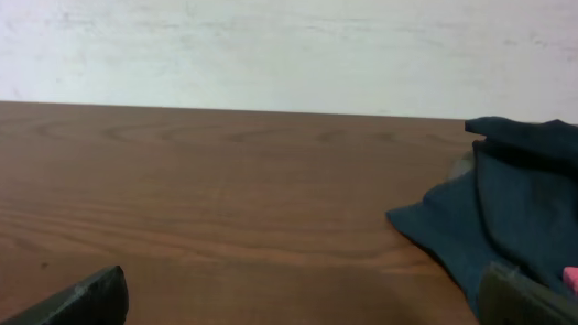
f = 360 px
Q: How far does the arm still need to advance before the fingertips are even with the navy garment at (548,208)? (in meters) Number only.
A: 0.211
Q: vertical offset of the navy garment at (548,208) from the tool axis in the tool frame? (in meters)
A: down: 0.105
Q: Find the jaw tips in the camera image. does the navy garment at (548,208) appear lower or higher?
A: higher
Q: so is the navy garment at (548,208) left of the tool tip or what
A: nope
